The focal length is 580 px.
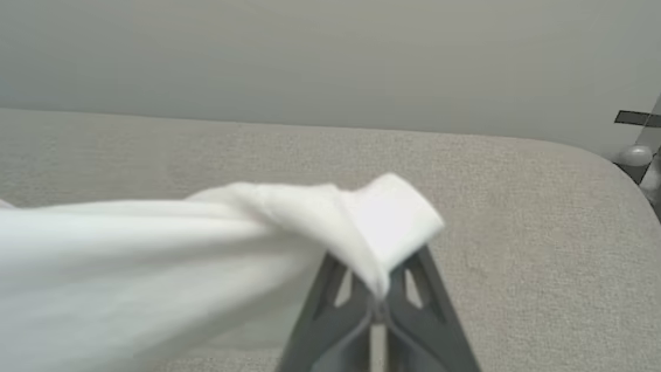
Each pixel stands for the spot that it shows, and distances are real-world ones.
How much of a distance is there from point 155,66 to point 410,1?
334 millimetres

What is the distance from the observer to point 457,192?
0.477 m

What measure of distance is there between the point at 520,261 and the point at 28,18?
642 mm

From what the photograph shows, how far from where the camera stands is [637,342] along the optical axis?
39.0 centimetres

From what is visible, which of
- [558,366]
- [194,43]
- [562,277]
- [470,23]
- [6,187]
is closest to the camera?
[558,366]

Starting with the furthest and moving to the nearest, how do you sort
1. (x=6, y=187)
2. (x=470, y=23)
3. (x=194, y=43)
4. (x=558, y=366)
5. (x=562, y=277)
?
(x=194, y=43) > (x=470, y=23) > (x=6, y=187) > (x=562, y=277) > (x=558, y=366)

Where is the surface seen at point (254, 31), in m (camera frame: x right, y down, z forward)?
(-0.087, -0.178, 0.660)

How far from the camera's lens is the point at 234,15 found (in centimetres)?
64.8

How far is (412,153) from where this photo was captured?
1.687 feet

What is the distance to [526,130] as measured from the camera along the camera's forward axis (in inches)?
27.48

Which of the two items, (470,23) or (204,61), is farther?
(204,61)

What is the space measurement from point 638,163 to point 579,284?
34.6 cm

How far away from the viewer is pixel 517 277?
0.417 m

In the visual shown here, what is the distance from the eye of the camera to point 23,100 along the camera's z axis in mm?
822

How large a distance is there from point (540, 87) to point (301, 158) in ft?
1.031

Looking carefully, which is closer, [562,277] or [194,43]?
[562,277]

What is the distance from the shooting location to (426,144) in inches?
20.67

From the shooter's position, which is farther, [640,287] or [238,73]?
[238,73]

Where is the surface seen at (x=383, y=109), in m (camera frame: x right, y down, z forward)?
(0.068, -0.095, 0.712)

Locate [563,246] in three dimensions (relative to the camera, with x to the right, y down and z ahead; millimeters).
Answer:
(184, 48, 441)

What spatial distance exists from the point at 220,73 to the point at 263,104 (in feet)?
0.221

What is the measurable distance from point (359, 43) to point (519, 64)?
181mm

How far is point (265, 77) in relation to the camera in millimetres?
709
